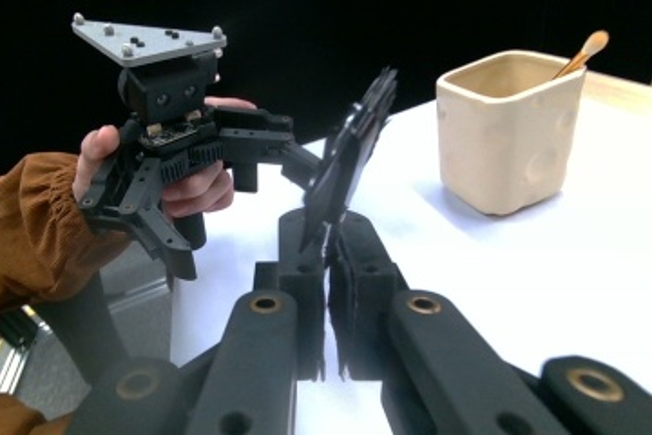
Query: Give me the range from the camera to the beige cup. In cm, please.
Result: 27.4 cm
Query: What is the true length of the beige cup, not its size in pixels in cm?
Result: 13.8 cm
